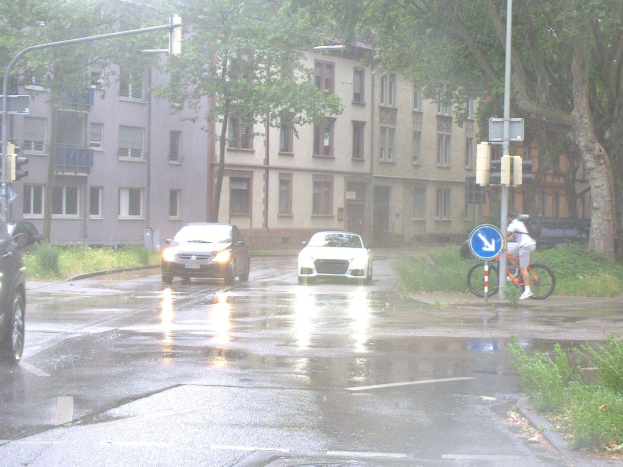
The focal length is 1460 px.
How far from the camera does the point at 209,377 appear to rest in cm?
1296

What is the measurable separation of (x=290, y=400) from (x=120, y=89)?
55.8 m

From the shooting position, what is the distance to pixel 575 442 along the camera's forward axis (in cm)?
964

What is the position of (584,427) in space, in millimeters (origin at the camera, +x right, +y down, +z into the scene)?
(1839, 1295, 9841)

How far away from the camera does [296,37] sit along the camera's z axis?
63041 mm

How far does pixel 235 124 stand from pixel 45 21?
874 inches

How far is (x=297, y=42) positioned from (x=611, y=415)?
55810 mm

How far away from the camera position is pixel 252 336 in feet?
57.2

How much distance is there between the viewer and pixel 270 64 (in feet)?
209

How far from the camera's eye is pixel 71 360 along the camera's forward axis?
1421 centimetres

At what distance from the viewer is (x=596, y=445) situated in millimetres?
9360

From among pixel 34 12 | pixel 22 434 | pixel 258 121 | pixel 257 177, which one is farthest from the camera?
pixel 257 177

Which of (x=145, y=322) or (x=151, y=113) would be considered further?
(x=151, y=113)

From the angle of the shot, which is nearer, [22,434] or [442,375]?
[22,434]

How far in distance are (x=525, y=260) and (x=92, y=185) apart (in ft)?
123

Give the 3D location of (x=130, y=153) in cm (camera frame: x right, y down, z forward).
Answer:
(-829, -362, 6696)

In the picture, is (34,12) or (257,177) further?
(257,177)

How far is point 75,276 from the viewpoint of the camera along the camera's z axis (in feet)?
115

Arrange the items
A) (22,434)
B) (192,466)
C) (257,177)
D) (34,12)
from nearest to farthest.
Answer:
(192,466), (22,434), (34,12), (257,177)

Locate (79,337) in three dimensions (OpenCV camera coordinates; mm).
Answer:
(-2624, 1171, 16514)

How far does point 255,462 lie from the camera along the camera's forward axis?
29.0ft

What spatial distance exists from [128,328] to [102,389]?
6.39m

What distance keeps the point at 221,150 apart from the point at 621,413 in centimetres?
6316
